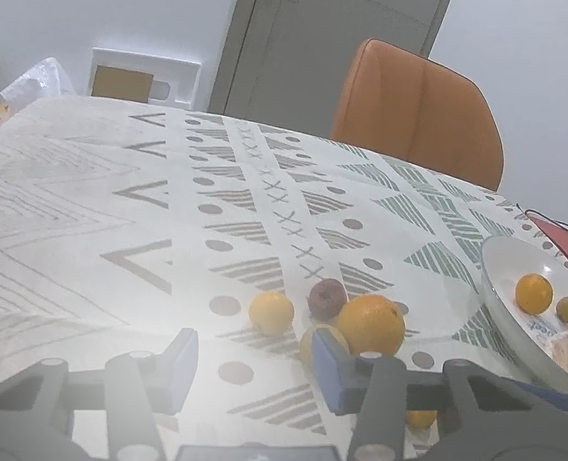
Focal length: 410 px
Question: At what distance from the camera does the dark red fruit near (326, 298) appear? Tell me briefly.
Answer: It's about 24.0 centimetres away.

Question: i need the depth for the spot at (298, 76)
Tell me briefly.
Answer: Roughly 164.4 centimetres from the viewpoint.

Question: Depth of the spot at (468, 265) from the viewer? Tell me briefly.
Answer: 36.2 centimetres, roughly.

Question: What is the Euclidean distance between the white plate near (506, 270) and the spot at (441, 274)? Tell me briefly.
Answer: The distance is about 8.5 centimetres.

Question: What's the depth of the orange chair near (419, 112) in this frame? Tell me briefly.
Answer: I'd estimate 82.9 centimetres.

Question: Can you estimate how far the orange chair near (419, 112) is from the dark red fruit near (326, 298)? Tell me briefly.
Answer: The distance is about 71.5 centimetres.

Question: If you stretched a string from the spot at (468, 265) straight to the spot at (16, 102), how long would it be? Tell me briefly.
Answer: It's about 156.1 centimetres.

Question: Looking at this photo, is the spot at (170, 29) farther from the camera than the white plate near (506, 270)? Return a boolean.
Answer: true

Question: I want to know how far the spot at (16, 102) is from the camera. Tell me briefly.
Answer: Its depth is about 123.3 centimetres.

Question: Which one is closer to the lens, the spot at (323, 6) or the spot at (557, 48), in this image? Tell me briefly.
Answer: The spot at (557, 48).

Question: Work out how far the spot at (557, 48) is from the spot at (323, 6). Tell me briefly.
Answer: Straight line: 93.6 centimetres.

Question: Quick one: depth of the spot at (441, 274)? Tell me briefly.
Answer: Somewhere near 32.9 centimetres.

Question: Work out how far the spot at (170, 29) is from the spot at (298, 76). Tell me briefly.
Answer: About 57.0 centimetres apart.

